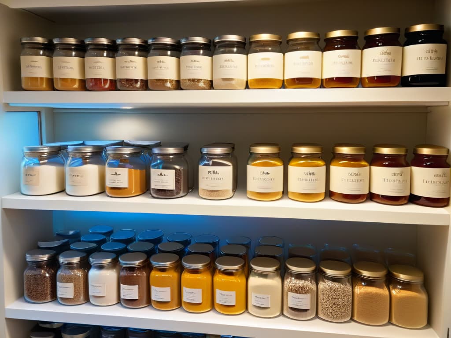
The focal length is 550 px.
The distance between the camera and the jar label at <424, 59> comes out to 100.0 centimetres.
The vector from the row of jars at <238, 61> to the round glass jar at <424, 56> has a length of 34.0 centimetres.
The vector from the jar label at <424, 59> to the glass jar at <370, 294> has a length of 45.2 centimetres.
